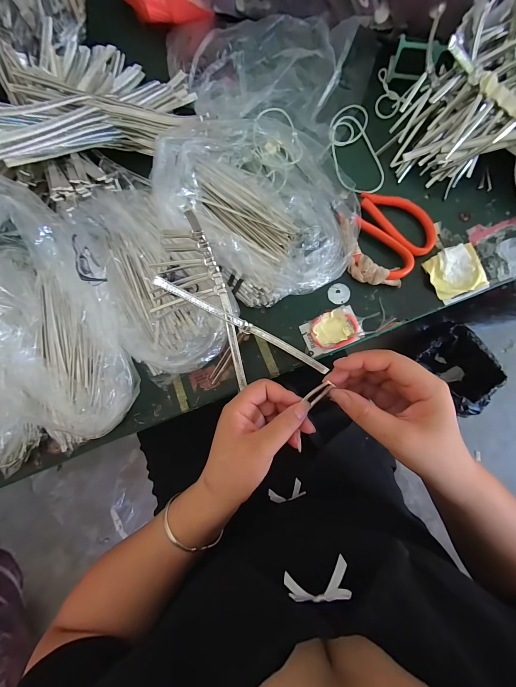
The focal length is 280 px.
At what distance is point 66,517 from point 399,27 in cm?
138.7

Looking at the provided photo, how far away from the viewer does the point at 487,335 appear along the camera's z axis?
93.8cm

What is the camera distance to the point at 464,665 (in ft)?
0.458

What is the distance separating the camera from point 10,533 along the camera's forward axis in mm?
1029

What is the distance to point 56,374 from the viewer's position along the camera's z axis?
0.298m

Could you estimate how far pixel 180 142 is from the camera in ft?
0.938

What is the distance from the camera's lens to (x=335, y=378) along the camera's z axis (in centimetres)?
25.2

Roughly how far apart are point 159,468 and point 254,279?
0.385 metres

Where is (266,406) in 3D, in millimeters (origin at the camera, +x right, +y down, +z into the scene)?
(8, 65, 284)

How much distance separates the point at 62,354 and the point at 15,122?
23.6cm

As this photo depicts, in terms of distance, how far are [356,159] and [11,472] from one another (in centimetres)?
54.7

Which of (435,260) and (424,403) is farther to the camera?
(435,260)

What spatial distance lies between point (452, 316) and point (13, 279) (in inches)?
39.84

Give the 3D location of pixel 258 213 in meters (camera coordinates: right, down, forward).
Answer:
(0.000, -0.146, 0.311)

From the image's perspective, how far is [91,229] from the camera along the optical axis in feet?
1.034

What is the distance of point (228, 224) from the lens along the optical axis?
0.314 m

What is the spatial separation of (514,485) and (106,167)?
1.340m

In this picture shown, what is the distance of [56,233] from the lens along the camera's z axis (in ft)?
0.872

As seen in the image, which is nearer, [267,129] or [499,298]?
[267,129]

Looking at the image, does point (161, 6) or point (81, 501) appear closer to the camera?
point (161, 6)

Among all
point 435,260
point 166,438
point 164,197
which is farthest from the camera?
point 166,438

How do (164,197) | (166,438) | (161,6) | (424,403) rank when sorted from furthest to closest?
1. (166,438)
2. (161,6)
3. (164,197)
4. (424,403)

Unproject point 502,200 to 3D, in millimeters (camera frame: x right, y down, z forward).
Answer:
(272, -160, 309)
